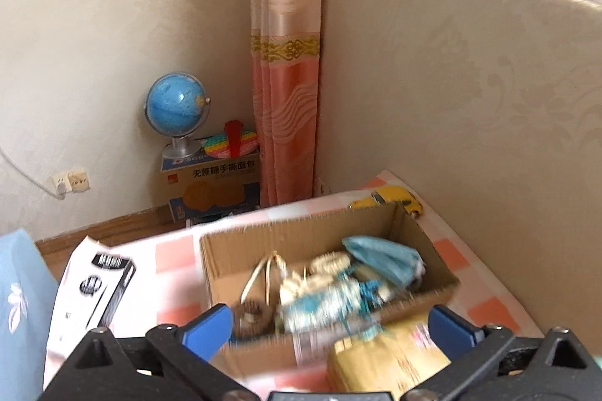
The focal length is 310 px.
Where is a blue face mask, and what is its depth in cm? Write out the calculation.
Pixel: (395, 261)
Edges: (360, 236), (419, 278)
Size in the image = sqrt((419 - 360)**2 + (278 - 236)**2) = 72 px
Actual size ~ 7.7 cm
Distance = focal length * actual size / size in the image = 310 * 7.7 / 72 = 33.2 cm
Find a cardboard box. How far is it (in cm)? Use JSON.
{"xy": [200, 186], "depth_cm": 94.9}
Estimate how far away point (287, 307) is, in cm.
27.2
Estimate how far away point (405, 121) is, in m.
0.492
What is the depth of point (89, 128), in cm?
83.6
